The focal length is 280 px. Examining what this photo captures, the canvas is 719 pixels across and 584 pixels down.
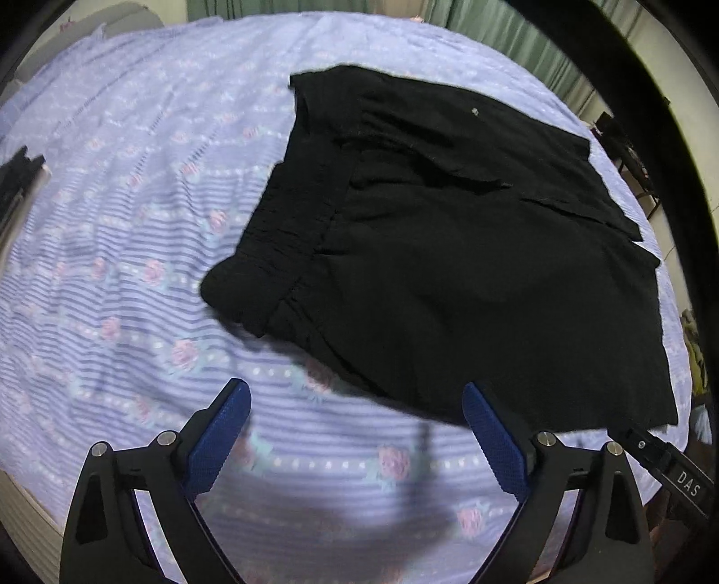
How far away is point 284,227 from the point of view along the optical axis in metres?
0.161

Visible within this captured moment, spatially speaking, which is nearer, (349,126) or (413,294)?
(413,294)

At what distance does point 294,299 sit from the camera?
0.462ft

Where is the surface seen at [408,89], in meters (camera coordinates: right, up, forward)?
(0.063, 0.257, 0.253)

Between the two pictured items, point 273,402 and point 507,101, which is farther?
point 507,101

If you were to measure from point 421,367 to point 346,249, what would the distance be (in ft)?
0.245

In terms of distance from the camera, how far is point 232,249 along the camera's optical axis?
6.54 inches

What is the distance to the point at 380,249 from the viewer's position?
0.148 metres

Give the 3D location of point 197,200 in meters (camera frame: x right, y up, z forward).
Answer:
(-0.123, 0.081, 0.180)

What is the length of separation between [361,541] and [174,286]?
0.198 meters

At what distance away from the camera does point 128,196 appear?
0.182 m

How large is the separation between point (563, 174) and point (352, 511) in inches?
16.10

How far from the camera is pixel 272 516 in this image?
116 millimetres

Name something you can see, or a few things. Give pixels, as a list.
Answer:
- lilac striped bedspread (113, 225)

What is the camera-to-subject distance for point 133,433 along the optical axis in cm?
12.2

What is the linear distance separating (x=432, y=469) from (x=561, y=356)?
0.394 feet

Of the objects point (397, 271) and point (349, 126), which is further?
point (349, 126)

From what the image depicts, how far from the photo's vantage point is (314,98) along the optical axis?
22.5 cm
